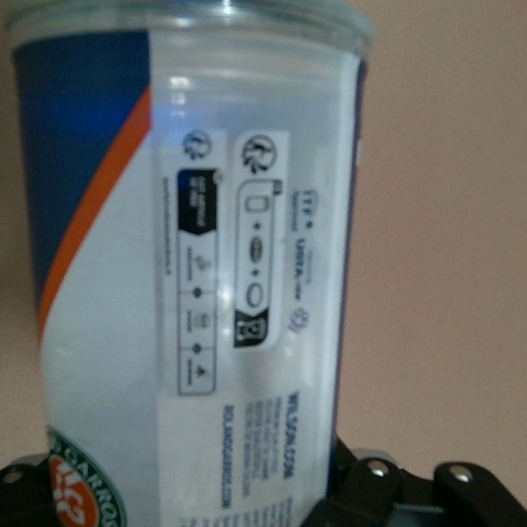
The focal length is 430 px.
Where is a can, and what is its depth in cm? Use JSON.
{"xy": [191, 126], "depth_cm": 7.0}
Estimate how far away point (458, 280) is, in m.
0.22
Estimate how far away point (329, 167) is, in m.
0.08
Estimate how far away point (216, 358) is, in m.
0.08
